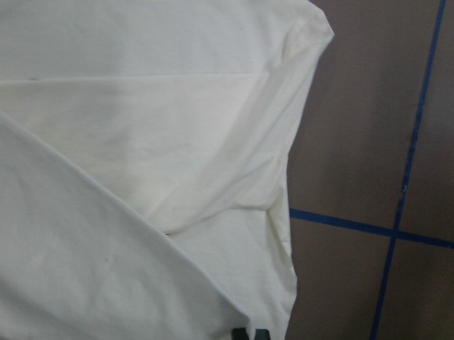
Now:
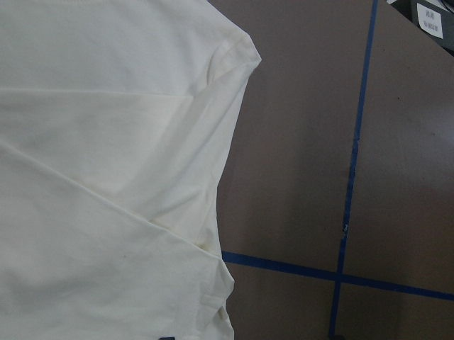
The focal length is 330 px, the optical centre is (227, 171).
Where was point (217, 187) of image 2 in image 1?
[288, 154]
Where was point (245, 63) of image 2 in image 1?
[319, 39]
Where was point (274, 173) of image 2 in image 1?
[339, 139]
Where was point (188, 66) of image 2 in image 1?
[265, 44]
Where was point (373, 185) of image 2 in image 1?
[435, 149]
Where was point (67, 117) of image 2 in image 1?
[170, 98]
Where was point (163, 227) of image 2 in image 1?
[245, 187]
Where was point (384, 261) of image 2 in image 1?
[439, 220]
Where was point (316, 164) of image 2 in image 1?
[380, 130]
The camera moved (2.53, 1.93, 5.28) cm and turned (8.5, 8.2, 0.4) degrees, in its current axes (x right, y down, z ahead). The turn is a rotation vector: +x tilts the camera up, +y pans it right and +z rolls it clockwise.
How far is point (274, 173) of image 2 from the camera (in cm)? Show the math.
Same point in image 1: (339, 139)
Lens distortion: small
Without the rotation = (339, 139) rotated by (-8.5, -8.2, -0.4) degrees = (288, 188)
Parallax in y = 188 - 173 = 15 px
Pixels from centre = 188 - 171 = 17 px
Depth = (focal length * move down - pixels from centre * move ahead) / parallax = (330 * 1.93 - 17 * 5.28) / 15 = (636.9 - 89.76) / 15 = 547.14 / 15 = 36.5 cm
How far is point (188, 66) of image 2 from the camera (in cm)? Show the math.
Same point in image 1: (265, 44)
Lens distortion: small
Without the rotation = (265, 44) rotated by (-8.5, -8.2, -0.4) degrees = (216, 98)
Parallax in y = 98 - 66 = 32 px
Pixels from centre = 98 - 171 = -73 px
Depth = (focal length * move down - pixels from centre * move ahead) / parallax = (330 * 1.93 - (-73) * 5.28) / 32 = (636.9 - (-385.44)) / 32 = 1022.34 / 32 = 31.9 cm
